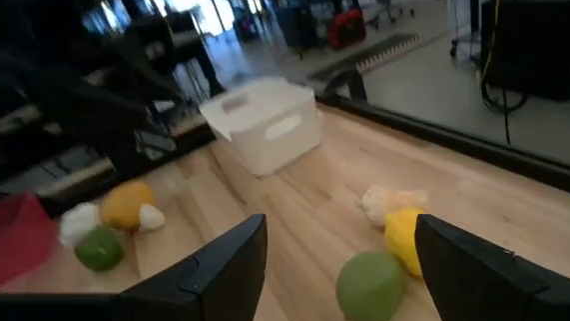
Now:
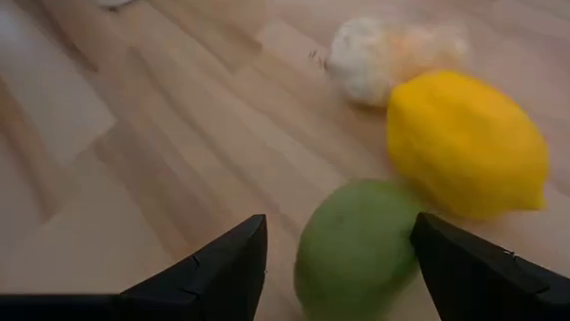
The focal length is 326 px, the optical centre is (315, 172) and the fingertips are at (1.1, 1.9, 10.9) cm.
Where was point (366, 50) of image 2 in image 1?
[377, 198]
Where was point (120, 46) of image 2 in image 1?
[259, 193]
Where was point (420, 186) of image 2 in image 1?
[395, 258]
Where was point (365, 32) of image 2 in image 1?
[377, 191]
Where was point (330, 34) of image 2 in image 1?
[364, 192]
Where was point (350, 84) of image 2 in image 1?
[369, 214]
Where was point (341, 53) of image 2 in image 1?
[366, 200]
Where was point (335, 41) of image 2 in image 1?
[365, 195]
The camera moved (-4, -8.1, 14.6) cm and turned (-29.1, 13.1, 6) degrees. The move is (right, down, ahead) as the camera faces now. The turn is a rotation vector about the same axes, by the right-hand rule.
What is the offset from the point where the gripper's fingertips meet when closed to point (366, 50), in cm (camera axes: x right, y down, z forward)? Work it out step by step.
In image 1: (377, 198)
Lens distortion: small
Without the rotation = (377, 198) rotated by (29.1, -13.1, -6) degrees = (296, 20)
Shift in x = 296 - 366 = -70 px
Pixels from centre = 296 - 315 = -19 px
Depth = (focal length × move right - pixels from centre × move ahead) / shift = (326 × (-4) - (-19) × 14.6) / (-70) = (-1304 - (-277.4)) / (-70) = -1026.6 / (-70) = 14.7 cm
Right of the camera = (x - centre x) × depth / focal length = (366 - 315) × 14.7 / 326 = 2.3 cm
Down from the camera = (y - centre y) × depth / focal length = (50 - 172) × 14.7 / 326 = -5.5 cm
Offset = (right, down, depth) - fingertips = (2.3, -5.5, 14.7) - (1.1, 1.9, 10.9) = (1.2, -7.4, 3.8) cm
Would closing now pinch that exact spot? no
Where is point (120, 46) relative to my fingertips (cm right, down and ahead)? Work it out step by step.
In image 1: (259, 193)
Lens distortion: small, but the shift is too small to rely on once the turn is undone
Depth ≈ 22.7 cm
Right of the camera ≈ -13.8 cm
Down from the camera ≈ -8.9 cm
Offset = (right, down, depth) - fingertips = (-13.8, -8.9, 22.7) - (1.1, 1.9, 10.9) = (-14.9, -10.8, 11.8) cm
Would closing now pinch that exact spot? no
